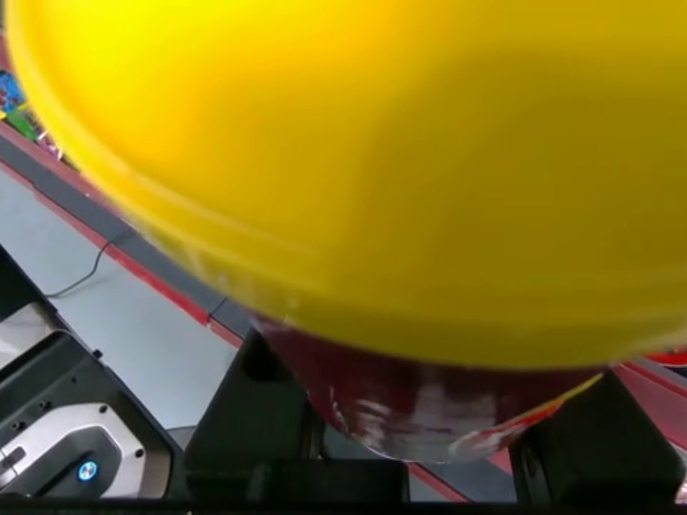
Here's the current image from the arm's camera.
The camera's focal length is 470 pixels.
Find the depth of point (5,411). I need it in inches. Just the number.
17.3
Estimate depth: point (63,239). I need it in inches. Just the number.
60.0
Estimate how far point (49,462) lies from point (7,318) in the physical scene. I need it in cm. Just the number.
15.2
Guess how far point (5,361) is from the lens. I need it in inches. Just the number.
17.7
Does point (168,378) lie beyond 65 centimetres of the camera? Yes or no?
Yes.
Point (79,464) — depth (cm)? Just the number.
42.9
